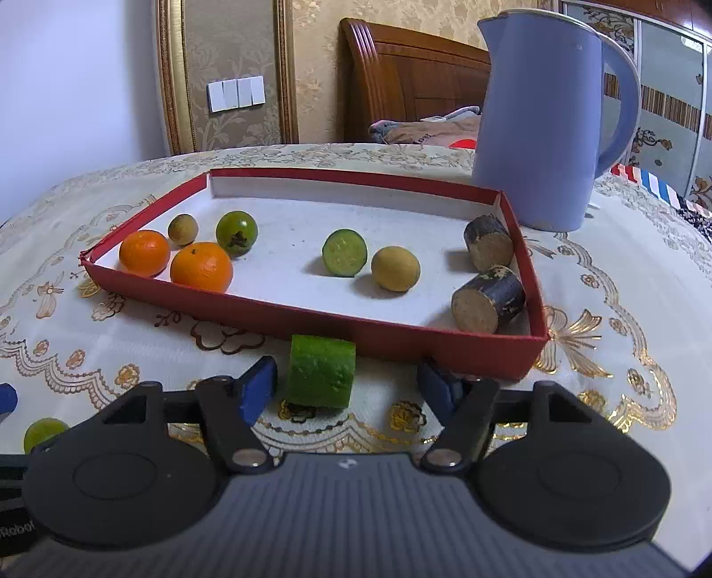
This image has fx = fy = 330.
How far are the cucumber chunk near 321,377 and the red tray near 399,329 from each other (centimetres)? Roughly is fine. Format: JSON
Answer:
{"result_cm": 4}
Judge whether the red tray near 399,329 lies more than 7cm away from the camera. Format: JSON
Answer:
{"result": true}
How far off is the green tomato near 237,231 from the tall lavender kettle near 546,115 (centimetres)? Roughly is fine. Format: JSON
Answer:
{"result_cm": 30}
Distance, the surface at 398,151 to the surface at 487,245 (centimetres)? Roughly is fine. Format: JSON
Answer:
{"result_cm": 35}
Need depth of the cucumber chunk near 321,377 from the camera. [centimetres] Roughly is fine. Format: JSON
Answer:
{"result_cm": 14}
Work out whether the surface at 81,146 or the green tomato near 237,231 is the more distant one. Format: JSON
Answer:
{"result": "surface at 81,146"}
hey which is further back, the tall lavender kettle near 546,115 or the surface at 485,324
Format: JSON
Answer:
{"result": "tall lavender kettle near 546,115"}
i need the depth for the surface at 137,304
[centimetres] Roughly is fine. Format: JSON
Answer:
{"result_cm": 21}
